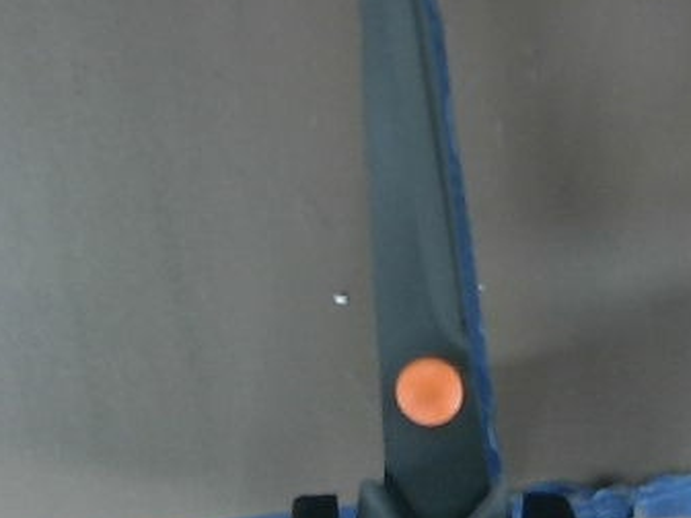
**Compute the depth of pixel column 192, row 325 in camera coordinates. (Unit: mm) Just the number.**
189

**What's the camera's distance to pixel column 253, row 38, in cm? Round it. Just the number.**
18

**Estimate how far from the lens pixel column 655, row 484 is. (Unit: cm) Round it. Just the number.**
19

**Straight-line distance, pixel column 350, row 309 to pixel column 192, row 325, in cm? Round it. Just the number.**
3

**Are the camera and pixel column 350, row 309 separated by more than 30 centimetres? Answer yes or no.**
No.

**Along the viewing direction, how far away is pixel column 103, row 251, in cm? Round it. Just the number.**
19

